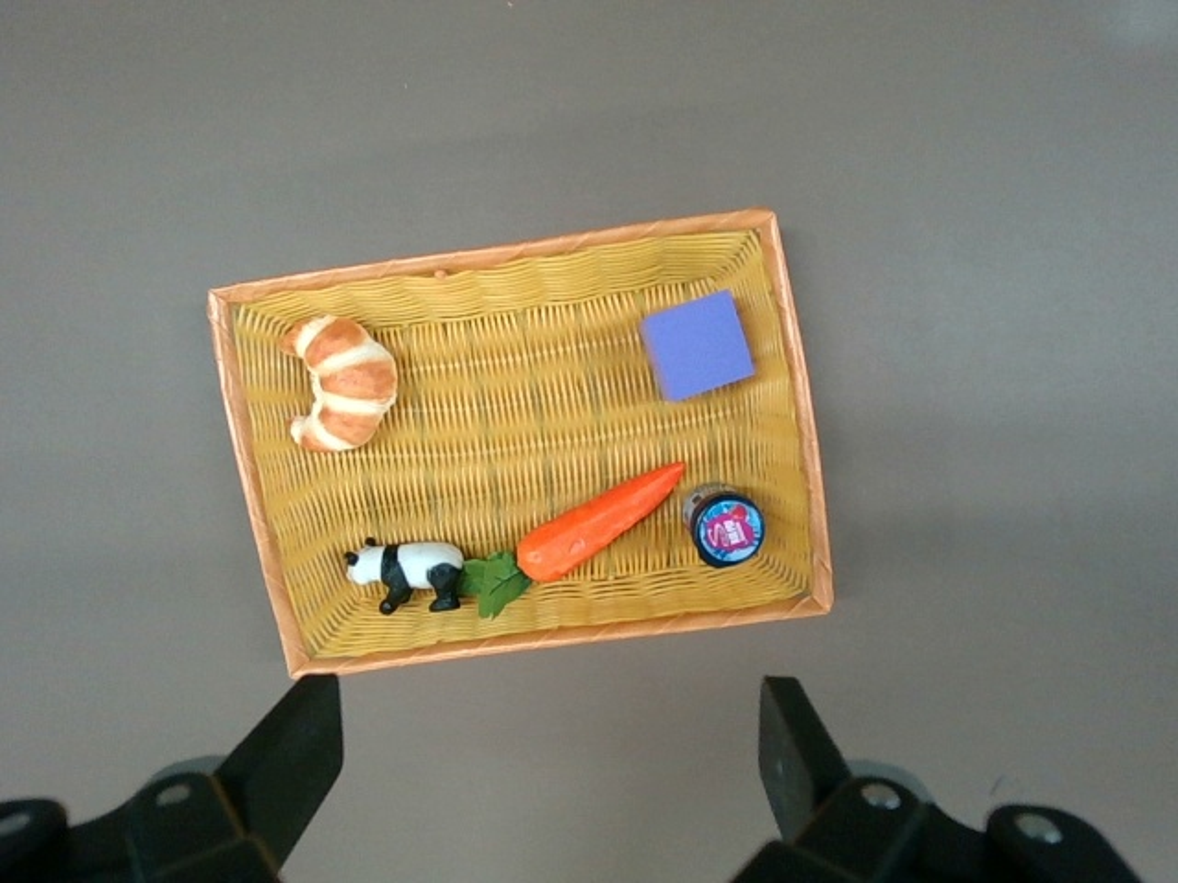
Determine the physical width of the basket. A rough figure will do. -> 28 centimeters
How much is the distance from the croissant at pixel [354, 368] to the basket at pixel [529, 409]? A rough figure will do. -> 13 centimeters
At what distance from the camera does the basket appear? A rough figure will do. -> 55 centimeters
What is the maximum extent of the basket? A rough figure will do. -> 39 centimeters
